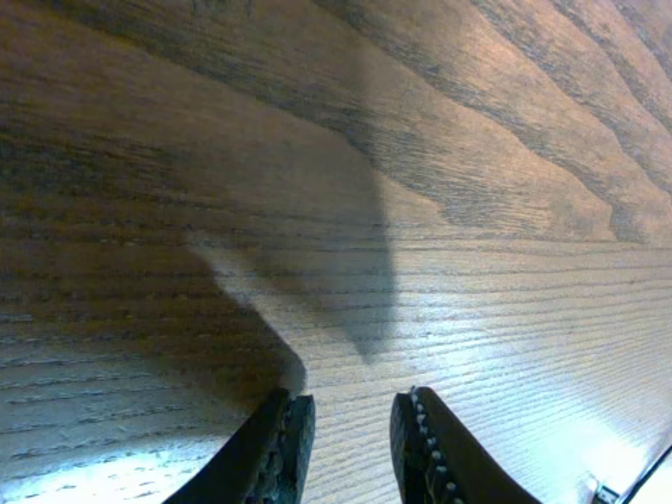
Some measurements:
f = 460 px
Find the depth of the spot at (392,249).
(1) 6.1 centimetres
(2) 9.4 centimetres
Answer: (2) 9.4 centimetres
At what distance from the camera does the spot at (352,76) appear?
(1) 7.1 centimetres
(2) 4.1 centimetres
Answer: (1) 7.1 centimetres
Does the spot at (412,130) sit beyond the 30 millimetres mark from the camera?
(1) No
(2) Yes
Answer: (2) Yes
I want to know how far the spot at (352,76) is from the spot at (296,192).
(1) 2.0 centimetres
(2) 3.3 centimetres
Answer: (1) 2.0 centimetres
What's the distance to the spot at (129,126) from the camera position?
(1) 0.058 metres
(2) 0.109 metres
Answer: (1) 0.058 metres
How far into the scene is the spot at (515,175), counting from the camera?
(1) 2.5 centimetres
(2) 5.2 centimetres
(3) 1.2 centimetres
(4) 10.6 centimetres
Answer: (4) 10.6 centimetres
